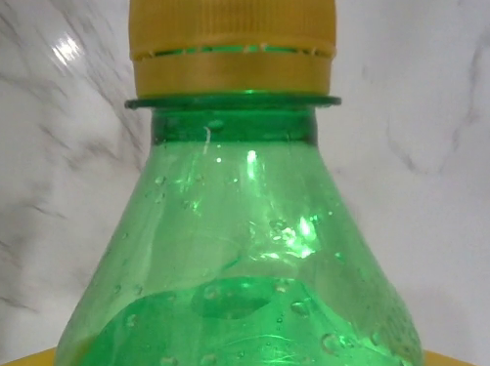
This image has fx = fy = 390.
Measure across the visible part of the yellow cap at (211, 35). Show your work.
True size ≈ 3.8 cm
Endpoints: (129, 35), (335, 35)
Size in the image = 335 - 129 = 206 px
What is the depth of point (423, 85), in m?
0.160
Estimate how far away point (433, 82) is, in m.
0.160
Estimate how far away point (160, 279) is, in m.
0.060
